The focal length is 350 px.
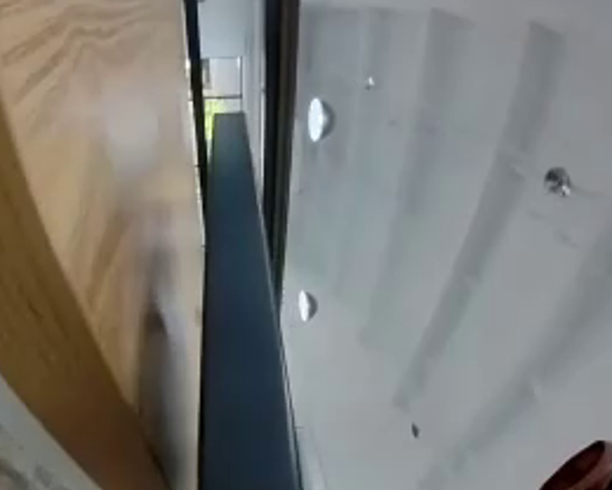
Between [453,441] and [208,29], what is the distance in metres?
8.070

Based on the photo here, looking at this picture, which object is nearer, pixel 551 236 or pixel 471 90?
pixel 551 236

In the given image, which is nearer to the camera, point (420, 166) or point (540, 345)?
point (540, 345)

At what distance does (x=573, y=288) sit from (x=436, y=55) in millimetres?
3236

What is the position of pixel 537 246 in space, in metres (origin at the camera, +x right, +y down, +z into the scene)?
(2.147, -0.060, 3.139)

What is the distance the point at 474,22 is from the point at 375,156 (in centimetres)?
241.9

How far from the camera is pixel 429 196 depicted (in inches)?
183.32

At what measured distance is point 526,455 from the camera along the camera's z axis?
9.402 ft

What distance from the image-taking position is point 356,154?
20.669 ft

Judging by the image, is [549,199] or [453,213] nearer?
[549,199]

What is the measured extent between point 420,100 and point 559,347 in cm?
344.1

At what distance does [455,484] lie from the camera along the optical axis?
3666 mm

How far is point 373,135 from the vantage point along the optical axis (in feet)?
19.153

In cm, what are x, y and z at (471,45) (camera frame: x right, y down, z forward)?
(190.0, -229.8, 388.0)

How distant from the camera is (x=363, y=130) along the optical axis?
612.9 cm

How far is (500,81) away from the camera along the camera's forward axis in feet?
11.656

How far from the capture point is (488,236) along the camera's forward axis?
3.759 meters
